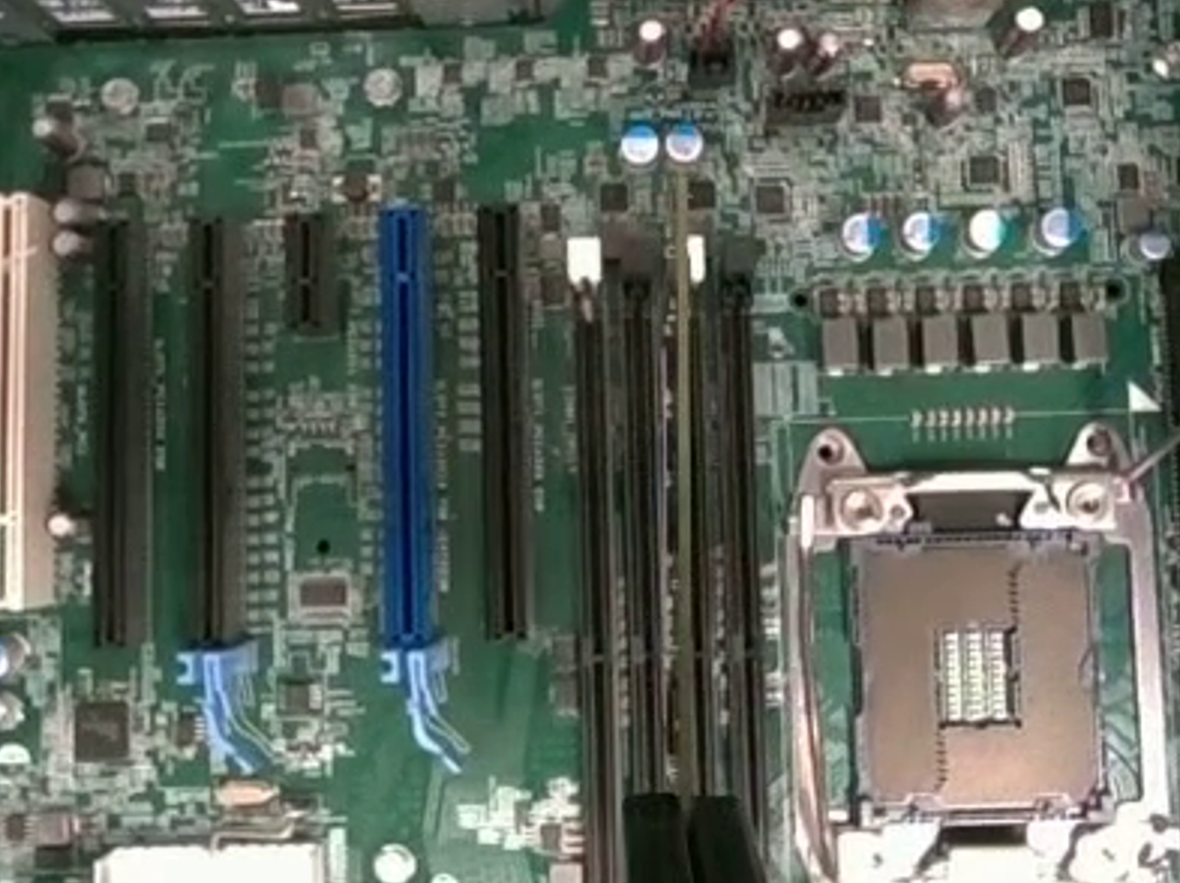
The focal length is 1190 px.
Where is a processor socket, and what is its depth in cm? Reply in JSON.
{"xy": [971, 677], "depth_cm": 24.3}
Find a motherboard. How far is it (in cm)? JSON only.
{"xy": [241, 106], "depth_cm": 25.9}
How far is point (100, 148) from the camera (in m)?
0.26
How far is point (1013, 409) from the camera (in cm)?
24.8
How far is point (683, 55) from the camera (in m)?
0.26
